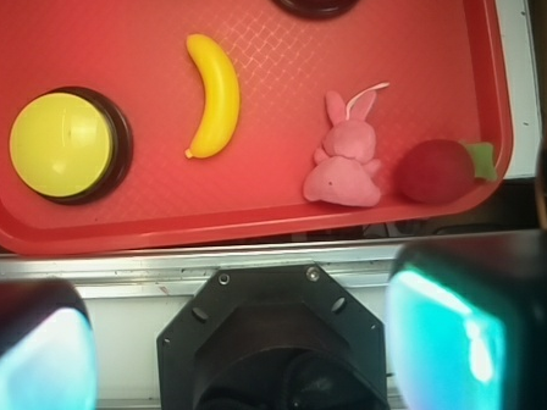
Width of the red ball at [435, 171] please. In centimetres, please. ~5.5 centimetres
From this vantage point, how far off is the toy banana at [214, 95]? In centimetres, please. ~27.8 centimetres
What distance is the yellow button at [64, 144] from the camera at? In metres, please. ~0.265 metres
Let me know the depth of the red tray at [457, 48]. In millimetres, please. ~307 millimetres
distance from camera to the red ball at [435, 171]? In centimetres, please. ~26.8 centimetres
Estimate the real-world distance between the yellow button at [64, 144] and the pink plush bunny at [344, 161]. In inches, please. ~7.4 inches
